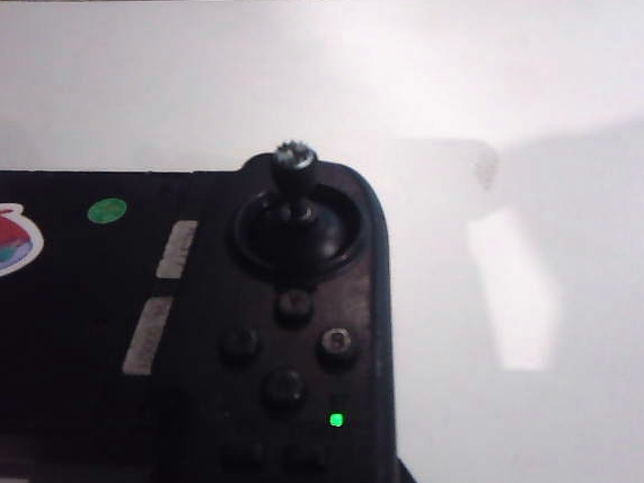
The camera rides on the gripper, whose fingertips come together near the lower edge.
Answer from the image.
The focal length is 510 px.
**Where does the green light near <334, 420> lie vertically with respect to the gripper's line of approach, according to the wrist camera?**
0.014 m up

